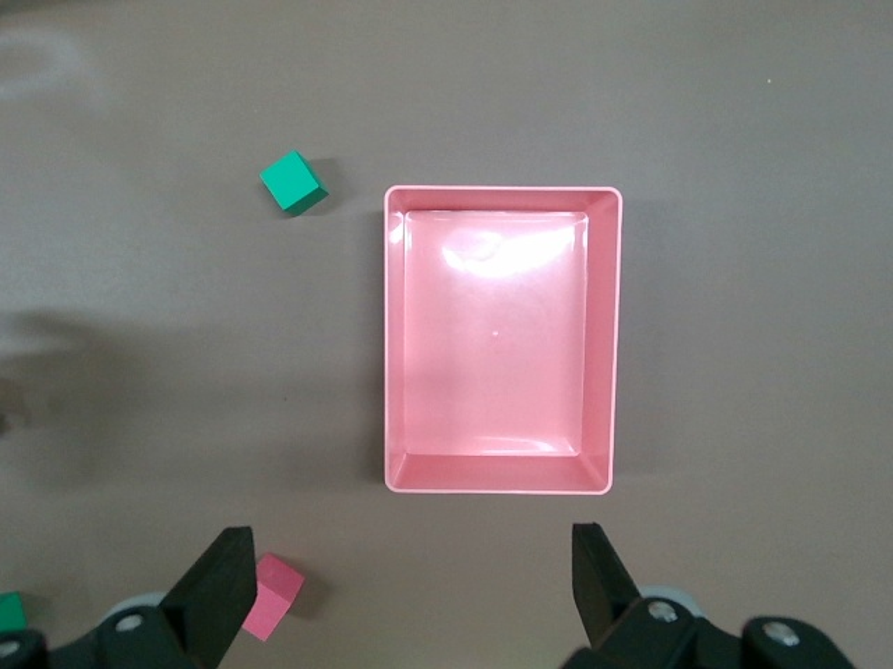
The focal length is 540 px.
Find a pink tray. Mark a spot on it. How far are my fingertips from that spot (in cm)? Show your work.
Where the fingertips would meet: at (414, 533), depth ≈ 16.4 cm
Pink tray: at (504, 275), depth ≈ 64.5 cm
Forward = object depth - fingertip depth = 64.5 - 16.4 = 48.1 cm
Right of the fingertips ≈ 7.6 cm
Down from the fingertips ≈ -13.3 cm
Straight-line distance = √(forward² + right² + down²) = √(48.1² + 7.6² + (-13.3)²) = 50.5 cm
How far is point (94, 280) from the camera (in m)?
0.658
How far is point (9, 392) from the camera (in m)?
0.673
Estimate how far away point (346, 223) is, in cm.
64.4
